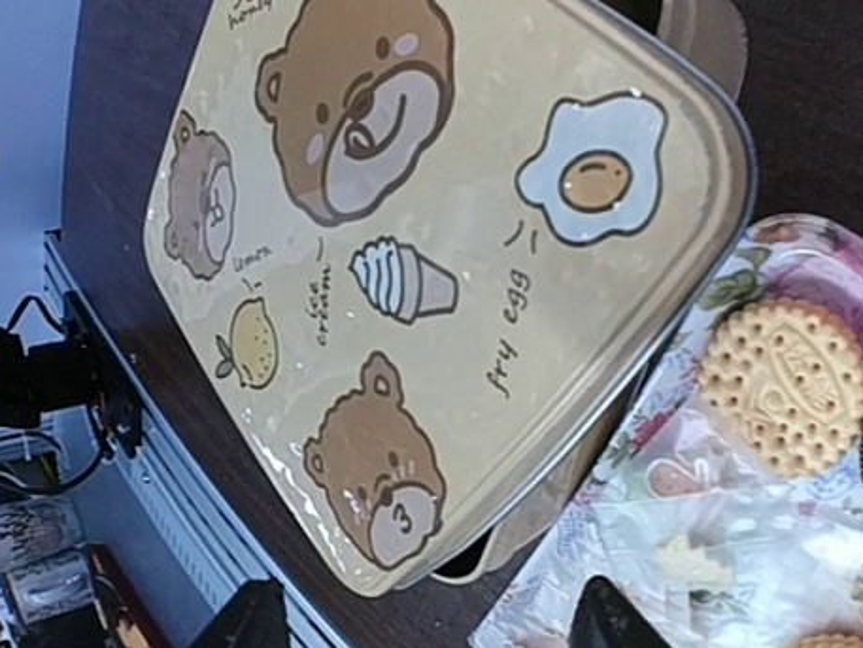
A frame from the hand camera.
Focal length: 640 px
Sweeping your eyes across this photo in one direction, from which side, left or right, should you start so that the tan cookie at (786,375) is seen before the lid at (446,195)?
right

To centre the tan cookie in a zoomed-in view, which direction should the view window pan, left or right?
right

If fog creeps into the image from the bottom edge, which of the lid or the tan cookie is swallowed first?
the tan cookie

